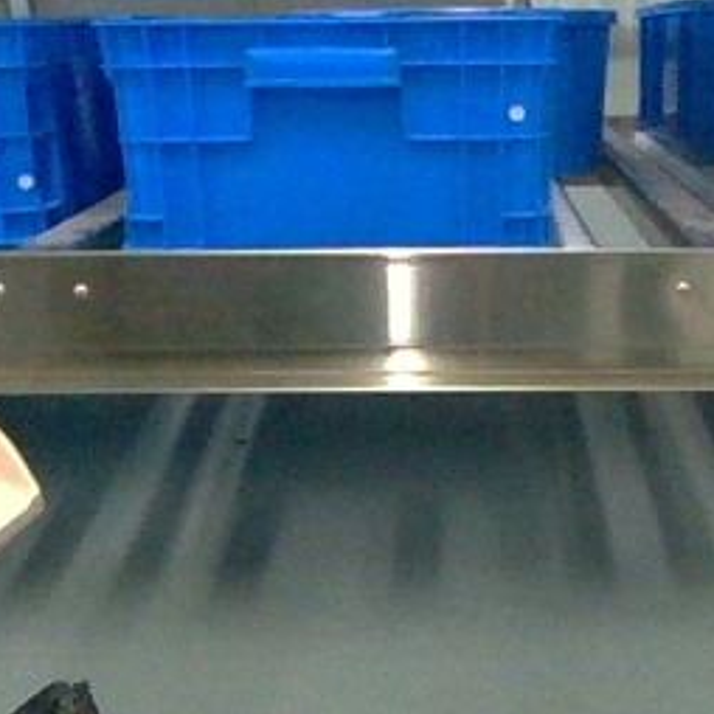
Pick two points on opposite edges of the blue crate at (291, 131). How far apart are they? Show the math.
Real size: about 28.6 cm
Endpoints: (123, 133), (548, 128)
Size in the image = sqrt((548 - 123)^2 + (133 - 128)^2) = 425 px
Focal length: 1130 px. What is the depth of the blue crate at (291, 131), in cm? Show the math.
Distance from the camera = focal length * real size / size in the image = 1130 * 28.6 / 425 = 76.0 cm
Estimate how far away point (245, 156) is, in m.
0.762
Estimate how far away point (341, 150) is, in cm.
76.0
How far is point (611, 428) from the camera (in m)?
1.349
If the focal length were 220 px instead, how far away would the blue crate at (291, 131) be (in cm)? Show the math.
Distance from the camera = focal length * real size / size in the image = 220 * 28.6 / 425 = 14.8 cm
